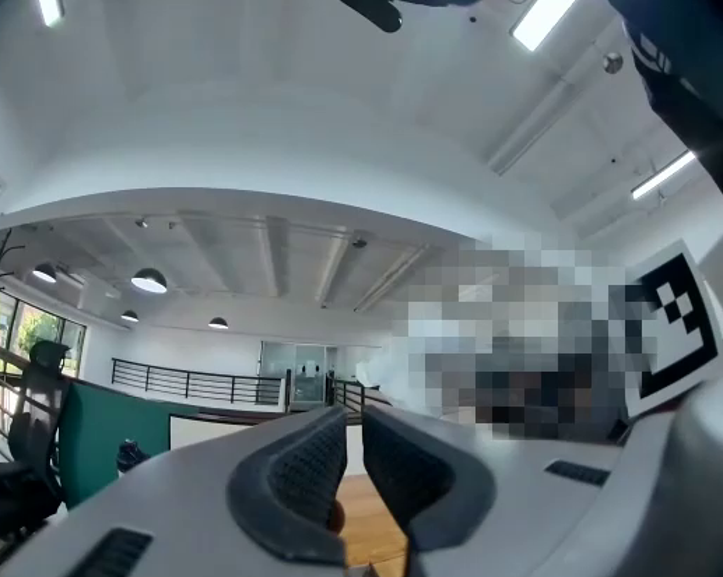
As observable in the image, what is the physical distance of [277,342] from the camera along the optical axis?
6502 mm

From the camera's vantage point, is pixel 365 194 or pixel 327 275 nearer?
pixel 365 194

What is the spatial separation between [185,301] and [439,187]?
744.5 centimetres

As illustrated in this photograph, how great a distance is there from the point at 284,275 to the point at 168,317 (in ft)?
14.058

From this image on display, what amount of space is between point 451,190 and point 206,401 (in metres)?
7.601

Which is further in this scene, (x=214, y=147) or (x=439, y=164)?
(x=439, y=164)

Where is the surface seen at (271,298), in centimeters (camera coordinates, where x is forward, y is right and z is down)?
(645.4, -288.6, 29.2)

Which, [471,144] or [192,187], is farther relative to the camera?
[471,144]

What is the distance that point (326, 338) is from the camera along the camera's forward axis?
674.9 cm

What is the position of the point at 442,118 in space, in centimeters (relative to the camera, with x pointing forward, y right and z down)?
(193.9, 90.4, -188.7)

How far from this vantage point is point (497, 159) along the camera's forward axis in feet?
6.977

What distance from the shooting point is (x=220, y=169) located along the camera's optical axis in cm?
107.9

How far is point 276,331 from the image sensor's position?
246.12 inches

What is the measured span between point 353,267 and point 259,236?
2.113 meters

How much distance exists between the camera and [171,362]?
4862mm

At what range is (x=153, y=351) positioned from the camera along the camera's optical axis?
15.460ft

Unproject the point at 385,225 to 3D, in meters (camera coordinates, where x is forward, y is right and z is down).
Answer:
(1.408, 0.162, -0.427)

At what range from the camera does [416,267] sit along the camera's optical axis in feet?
13.932

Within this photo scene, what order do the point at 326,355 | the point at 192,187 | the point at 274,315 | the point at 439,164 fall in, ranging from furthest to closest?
the point at 326,355
the point at 274,315
the point at 439,164
the point at 192,187

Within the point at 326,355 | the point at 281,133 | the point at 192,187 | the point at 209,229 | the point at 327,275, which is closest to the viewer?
the point at 192,187

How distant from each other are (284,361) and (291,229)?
4720 millimetres

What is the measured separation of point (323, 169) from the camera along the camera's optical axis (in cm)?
132.2

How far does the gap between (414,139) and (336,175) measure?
115.2cm
